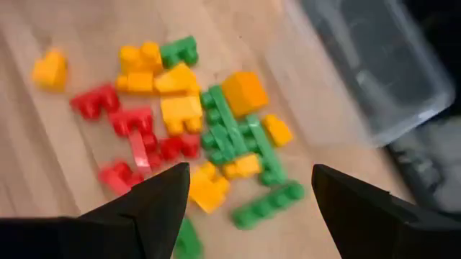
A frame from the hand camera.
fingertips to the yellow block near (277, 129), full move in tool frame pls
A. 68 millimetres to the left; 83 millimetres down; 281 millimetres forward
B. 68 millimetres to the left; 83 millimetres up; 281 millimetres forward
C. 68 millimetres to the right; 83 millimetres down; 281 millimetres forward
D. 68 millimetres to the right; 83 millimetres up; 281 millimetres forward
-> C
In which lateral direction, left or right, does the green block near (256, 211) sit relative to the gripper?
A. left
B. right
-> B
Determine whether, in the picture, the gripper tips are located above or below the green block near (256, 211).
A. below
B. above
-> B
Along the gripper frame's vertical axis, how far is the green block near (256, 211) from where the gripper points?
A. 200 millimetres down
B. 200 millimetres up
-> A
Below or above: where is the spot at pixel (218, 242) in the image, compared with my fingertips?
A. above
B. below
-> B
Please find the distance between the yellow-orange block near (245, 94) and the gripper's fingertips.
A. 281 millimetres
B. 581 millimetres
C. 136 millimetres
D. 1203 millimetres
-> A
